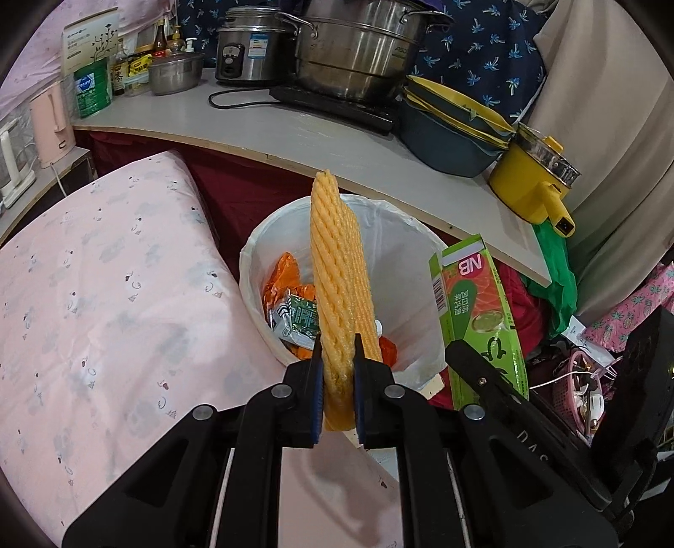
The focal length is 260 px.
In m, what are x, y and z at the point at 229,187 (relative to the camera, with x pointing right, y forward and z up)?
(-0.249, 0.535, 0.196)

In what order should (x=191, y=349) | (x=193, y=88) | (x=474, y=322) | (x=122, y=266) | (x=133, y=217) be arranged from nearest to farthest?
(x=474, y=322) < (x=191, y=349) < (x=122, y=266) < (x=133, y=217) < (x=193, y=88)

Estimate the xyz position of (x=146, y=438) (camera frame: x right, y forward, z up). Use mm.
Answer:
(-153, 132, -131)

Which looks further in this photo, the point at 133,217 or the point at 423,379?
the point at 133,217

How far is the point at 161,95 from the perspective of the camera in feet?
1.610

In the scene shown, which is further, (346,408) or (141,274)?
(141,274)

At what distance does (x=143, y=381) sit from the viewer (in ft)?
0.521

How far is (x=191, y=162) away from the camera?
0.486 m

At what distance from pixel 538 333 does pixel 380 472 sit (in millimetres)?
653

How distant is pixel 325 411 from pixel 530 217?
0.535 meters

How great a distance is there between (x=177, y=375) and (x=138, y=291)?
0.100 m

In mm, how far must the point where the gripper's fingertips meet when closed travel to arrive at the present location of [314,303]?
211

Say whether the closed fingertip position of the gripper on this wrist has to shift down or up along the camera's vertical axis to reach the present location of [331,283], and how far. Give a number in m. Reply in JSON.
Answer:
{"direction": "up", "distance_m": 0.030}

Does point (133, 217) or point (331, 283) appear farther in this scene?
point (133, 217)

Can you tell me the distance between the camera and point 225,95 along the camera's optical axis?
49.1cm

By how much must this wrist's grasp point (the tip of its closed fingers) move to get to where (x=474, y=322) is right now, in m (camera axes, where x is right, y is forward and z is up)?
(0.094, 0.027, 0.001)

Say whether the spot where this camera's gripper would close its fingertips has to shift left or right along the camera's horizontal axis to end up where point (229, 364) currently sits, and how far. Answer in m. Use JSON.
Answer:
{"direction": "left", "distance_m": 0.088}

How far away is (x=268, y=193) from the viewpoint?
52.2cm

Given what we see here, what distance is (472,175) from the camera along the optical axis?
0.447 meters

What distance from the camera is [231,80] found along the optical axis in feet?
1.726

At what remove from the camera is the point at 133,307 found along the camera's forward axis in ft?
0.636

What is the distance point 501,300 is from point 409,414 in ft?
0.409

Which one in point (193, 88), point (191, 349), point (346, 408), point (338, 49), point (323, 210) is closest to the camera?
point (346, 408)

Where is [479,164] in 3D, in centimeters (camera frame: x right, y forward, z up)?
(27.0, 41.0, 20.7)

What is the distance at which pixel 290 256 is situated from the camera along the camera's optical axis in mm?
340

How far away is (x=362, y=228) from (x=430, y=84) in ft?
1.297

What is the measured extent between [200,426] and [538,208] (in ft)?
1.871
